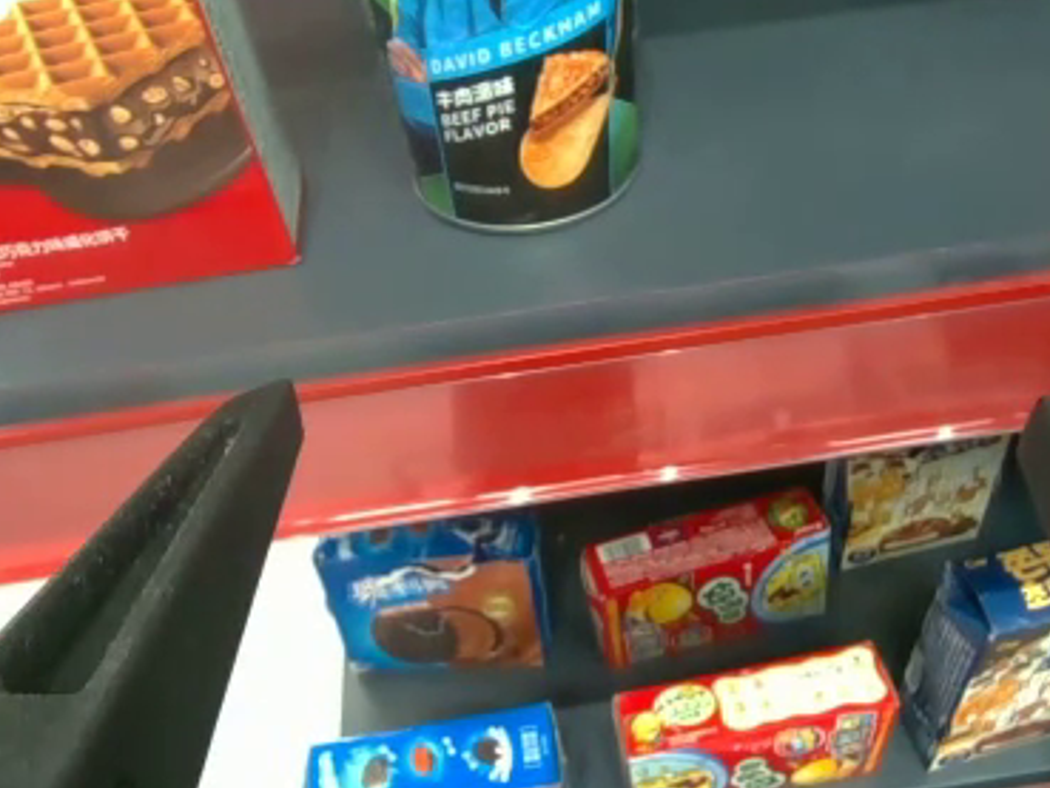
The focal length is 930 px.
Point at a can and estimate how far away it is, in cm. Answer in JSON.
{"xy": [502, 24], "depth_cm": 20.3}
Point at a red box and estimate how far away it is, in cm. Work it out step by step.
Pixel: (715, 573)
Edges: (593, 609), (829, 544)
Span in pixels = sqrt((829 - 593)^2 + (609 - 544)^2) = 245 px
True span: about 15.1 cm
Distance = focal length * true span / span in pixels = 930 * 15.1 / 245 = 57.3 cm
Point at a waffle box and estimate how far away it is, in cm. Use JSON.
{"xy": [12, 83], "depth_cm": 19.2}
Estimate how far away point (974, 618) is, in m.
0.453
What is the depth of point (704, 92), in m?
0.283
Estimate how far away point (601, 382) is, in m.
0.220
